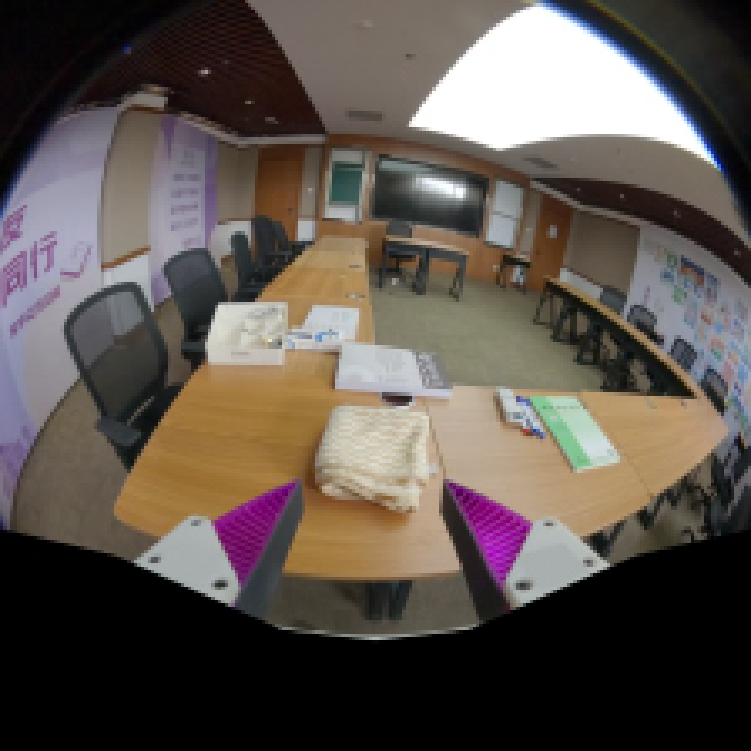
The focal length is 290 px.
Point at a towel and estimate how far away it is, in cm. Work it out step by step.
Pixel: (363, 450)
Edge pixels: (320, 452), (427, 464)
Size in pixels = sqrt((427 - 320)^2 + (464 - 452)^2) = 108 px
Real size ≈ 17.2 cm
Depth = focal length * real size / size in pixels = 290 * 17.2 / 108 = 46.2 cm
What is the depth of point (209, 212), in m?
3.532
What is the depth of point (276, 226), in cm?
314.0
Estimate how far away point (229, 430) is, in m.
0.525
